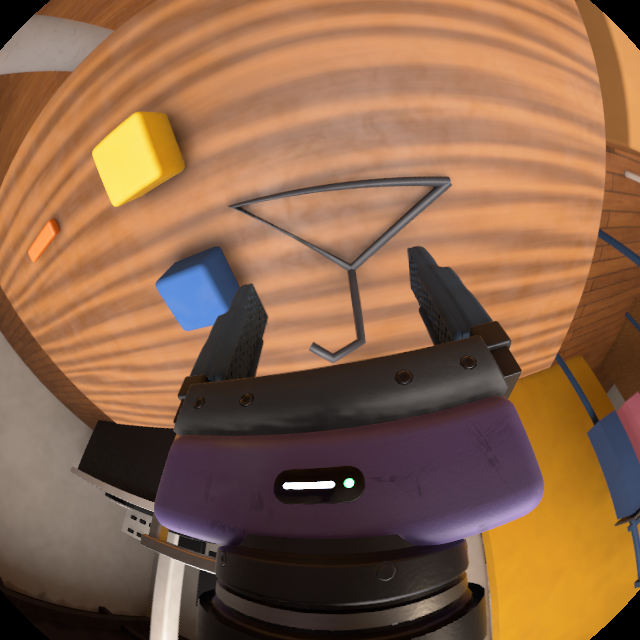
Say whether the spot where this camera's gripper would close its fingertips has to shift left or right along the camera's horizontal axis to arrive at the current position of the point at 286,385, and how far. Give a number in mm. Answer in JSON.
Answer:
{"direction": "left", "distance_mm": 17}

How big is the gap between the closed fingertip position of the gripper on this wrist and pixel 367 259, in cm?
15.0

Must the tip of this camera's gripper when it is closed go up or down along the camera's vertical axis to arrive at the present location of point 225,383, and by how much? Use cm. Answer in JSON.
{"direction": "down", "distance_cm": 4.2}

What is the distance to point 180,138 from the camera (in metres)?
0.197

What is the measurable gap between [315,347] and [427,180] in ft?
0.691

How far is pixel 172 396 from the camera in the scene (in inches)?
19.81

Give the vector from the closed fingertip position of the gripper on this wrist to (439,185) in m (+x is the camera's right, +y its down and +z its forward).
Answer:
(0.121, -0.123, 0.072)

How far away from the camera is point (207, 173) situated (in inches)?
8.95

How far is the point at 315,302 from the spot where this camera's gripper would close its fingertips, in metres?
0.185

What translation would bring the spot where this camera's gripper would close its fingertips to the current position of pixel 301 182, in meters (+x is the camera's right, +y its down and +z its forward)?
(-0.027, -0.123, 0.087)

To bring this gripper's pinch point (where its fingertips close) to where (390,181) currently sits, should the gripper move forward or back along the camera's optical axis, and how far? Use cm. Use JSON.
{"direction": "forward", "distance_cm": 7.4}

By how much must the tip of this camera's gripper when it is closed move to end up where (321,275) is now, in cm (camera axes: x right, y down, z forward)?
(-0.6, -3.3, 15.9)

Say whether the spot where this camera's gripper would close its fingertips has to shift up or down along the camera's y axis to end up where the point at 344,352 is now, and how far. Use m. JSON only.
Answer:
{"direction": "down", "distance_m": 0.054}

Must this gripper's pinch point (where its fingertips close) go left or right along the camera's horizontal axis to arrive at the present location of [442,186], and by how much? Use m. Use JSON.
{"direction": "right", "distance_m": 0.124}

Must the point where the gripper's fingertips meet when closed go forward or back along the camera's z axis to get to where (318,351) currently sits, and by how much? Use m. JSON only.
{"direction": "forward", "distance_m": 0.090}

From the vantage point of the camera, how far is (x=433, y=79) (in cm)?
15.5

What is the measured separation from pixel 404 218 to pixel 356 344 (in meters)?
0.147

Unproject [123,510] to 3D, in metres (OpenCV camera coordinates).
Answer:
(-4.167, 4.039, 3.065)

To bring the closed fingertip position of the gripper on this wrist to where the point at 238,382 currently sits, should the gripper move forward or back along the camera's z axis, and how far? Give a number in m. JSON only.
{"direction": "back", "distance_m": 0.079}
